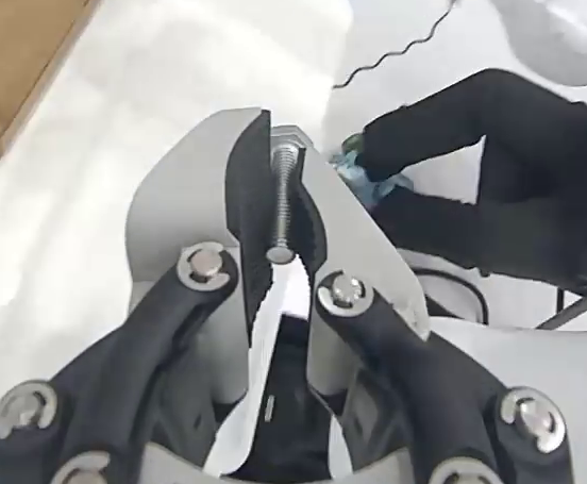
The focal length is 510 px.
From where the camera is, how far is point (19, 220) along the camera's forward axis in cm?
42.6

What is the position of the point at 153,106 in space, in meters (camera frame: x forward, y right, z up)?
(0.505, -0.144, 0.138)

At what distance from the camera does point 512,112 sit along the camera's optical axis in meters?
1.166

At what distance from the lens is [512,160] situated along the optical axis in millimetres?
1248

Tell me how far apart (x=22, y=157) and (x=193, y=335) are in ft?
1.386

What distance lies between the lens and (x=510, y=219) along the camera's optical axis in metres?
1.118

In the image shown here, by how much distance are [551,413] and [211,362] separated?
0.178 feet

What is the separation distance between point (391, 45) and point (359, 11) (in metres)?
0.167

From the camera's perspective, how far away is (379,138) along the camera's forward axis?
4.391 ft

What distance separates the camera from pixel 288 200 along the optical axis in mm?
128

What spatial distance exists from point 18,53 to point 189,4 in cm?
19.7

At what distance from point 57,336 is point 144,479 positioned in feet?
1.326

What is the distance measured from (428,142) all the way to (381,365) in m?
1.265

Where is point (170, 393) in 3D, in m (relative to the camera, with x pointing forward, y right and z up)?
(0.083, -0.019, -0.023)

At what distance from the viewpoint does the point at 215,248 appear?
0.310ft

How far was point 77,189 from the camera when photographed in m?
0.454

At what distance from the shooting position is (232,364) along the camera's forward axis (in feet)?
0.321

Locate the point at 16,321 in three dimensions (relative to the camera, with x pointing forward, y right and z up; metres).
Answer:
(0.414, -0.224, -0.065)

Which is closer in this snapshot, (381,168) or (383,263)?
(383,263)

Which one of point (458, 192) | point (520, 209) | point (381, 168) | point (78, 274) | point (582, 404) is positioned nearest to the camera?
point (582, 404)

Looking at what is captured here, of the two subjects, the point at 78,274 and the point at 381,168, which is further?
the point at 381,168

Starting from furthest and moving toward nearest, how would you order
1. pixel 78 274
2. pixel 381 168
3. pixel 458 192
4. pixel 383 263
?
pixel 458 192
pixel 381 168
pixel 78 274
pixel 383 263

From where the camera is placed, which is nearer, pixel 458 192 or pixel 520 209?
pixel 520 209
